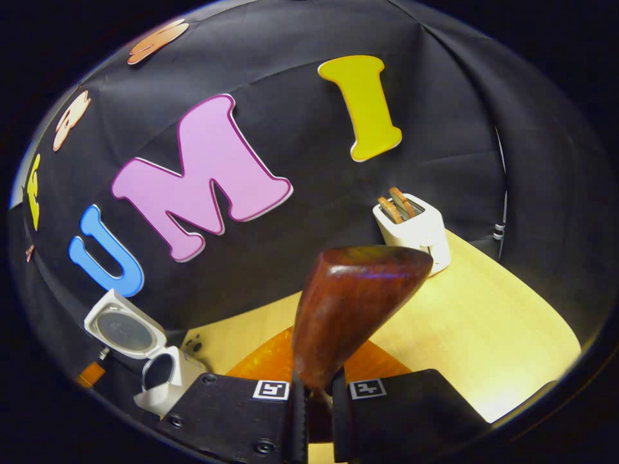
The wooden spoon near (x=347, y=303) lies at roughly 56 millimetres from the camera.
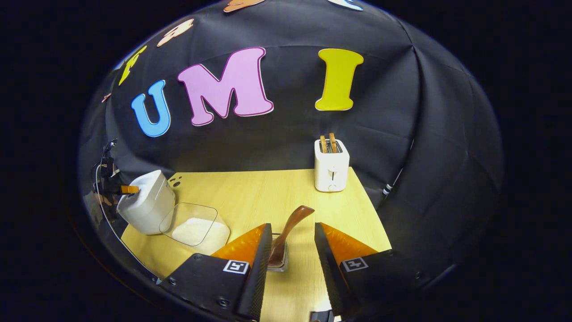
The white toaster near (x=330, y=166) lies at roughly 463 millimetres from the camera.
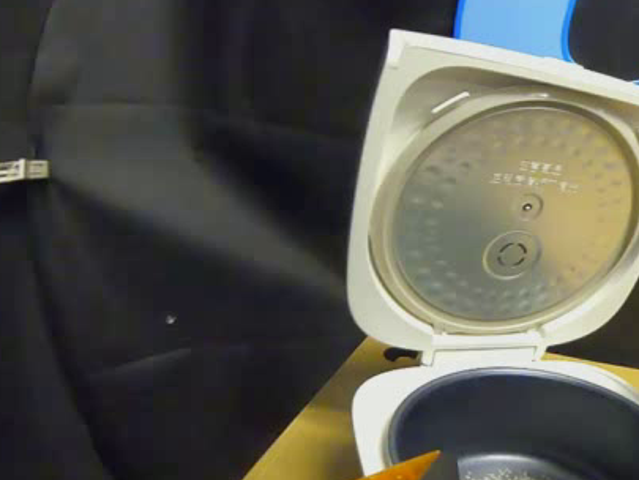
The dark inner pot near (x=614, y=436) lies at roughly 313 millimetres from the camera.
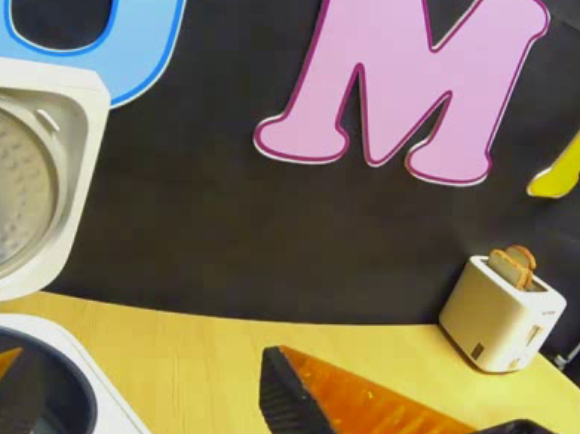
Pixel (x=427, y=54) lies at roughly 514 millimetres from the camera.
